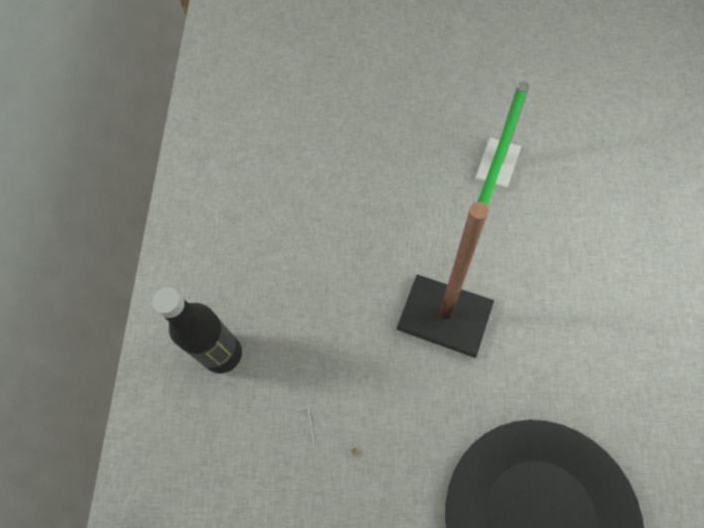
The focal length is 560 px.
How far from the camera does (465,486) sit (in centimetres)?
72.0

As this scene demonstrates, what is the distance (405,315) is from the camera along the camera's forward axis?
2.672 ft

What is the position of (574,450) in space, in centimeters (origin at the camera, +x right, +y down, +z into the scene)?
(29.3, 24.7, 73.1)

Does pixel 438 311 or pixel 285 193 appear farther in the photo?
pixel 285 193

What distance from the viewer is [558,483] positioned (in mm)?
723

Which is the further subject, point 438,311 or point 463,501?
point 438,311

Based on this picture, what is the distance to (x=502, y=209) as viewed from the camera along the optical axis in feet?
2.929

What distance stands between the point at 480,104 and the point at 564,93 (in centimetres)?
14.9

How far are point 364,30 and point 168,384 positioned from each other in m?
0.727

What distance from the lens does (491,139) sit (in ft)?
3.048

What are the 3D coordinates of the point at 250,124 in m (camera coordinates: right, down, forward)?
(-0.179, -0.247, 0.986)

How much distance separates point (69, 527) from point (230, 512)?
0.695m

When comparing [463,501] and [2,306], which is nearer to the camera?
[463,501]

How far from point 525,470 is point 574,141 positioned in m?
0.541

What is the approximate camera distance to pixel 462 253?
604 millimetres

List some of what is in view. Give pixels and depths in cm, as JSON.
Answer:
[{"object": "plate", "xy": [542, 502], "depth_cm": 71.5}, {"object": "bottle", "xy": [198, 331], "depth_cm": 66.8}]

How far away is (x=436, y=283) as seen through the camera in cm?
83.2

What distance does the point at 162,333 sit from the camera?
839 mm
